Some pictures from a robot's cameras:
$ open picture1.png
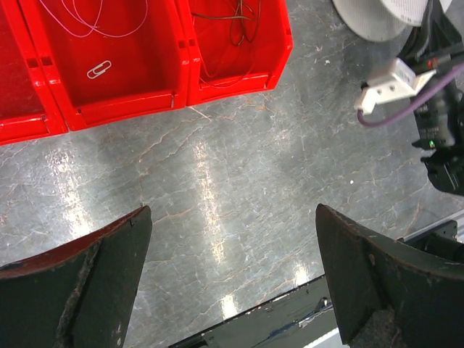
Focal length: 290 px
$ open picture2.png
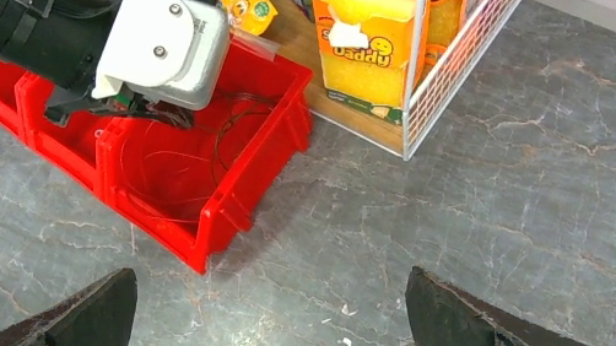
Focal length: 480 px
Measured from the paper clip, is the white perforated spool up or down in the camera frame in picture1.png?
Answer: up
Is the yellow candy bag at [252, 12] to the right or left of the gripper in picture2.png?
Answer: left
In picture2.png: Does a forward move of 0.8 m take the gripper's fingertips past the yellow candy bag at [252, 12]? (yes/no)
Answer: yes
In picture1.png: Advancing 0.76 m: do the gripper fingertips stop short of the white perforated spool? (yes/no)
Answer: no
